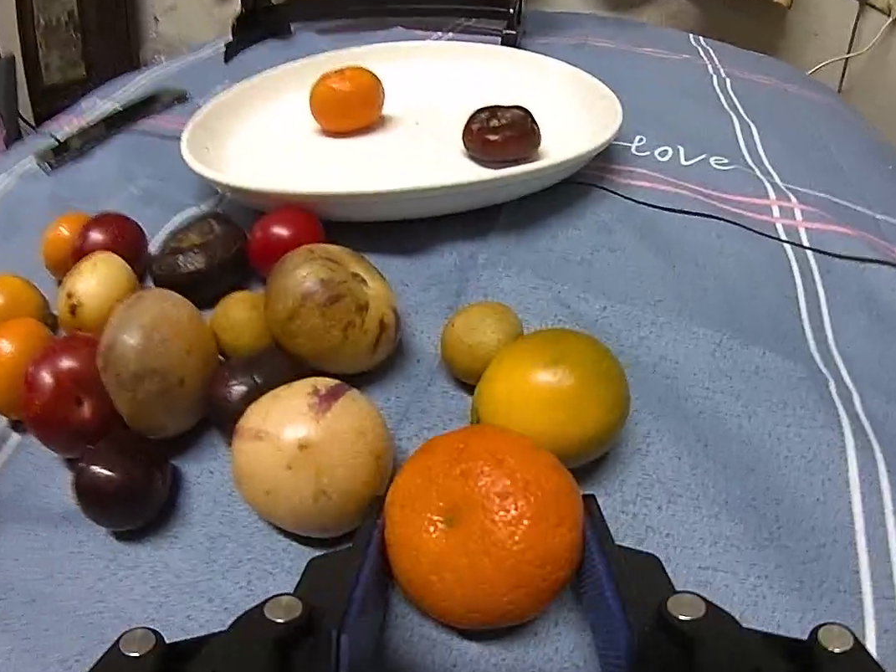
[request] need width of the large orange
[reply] Something like 1.6 inches.
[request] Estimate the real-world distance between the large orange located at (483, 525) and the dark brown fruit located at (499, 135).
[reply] Roughly 8.3 inches in a straight line.
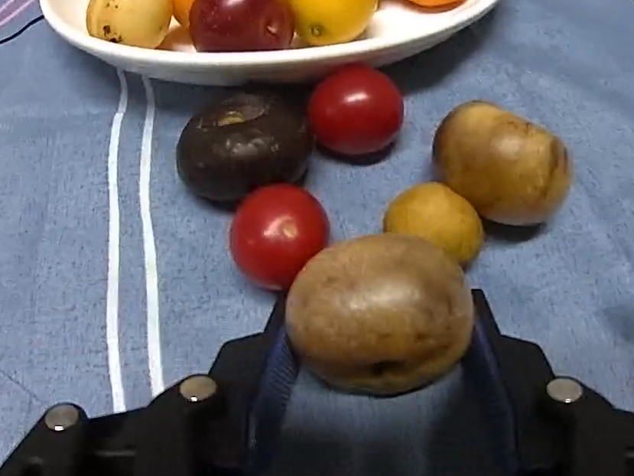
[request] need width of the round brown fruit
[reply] Something like 1.6 inches.
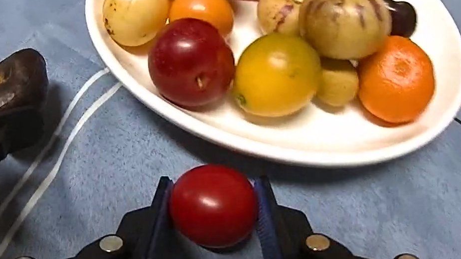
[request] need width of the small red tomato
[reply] Something like 1.3 inches.
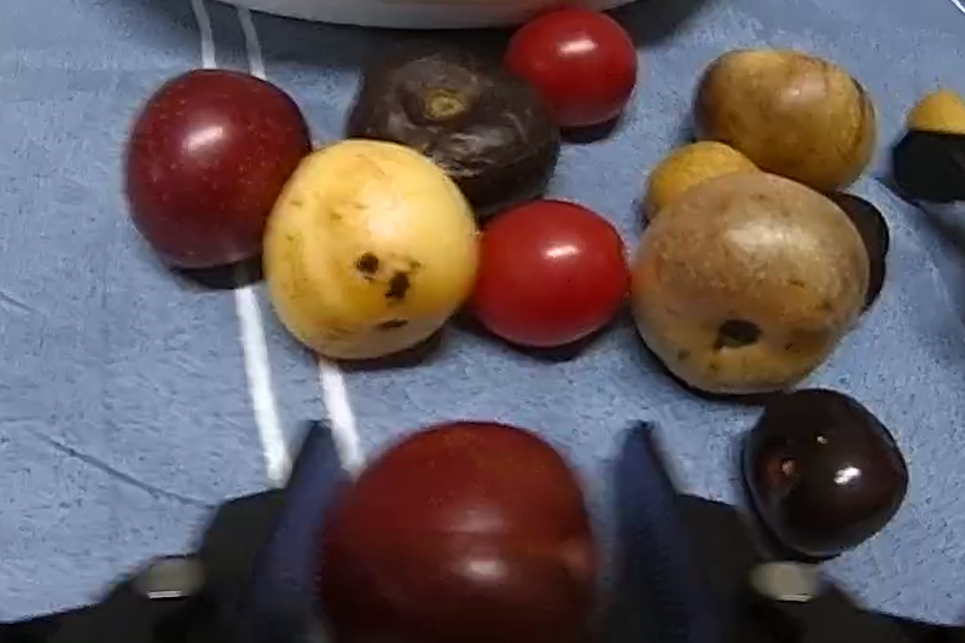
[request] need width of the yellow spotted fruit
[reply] Something like 1.4 inches.
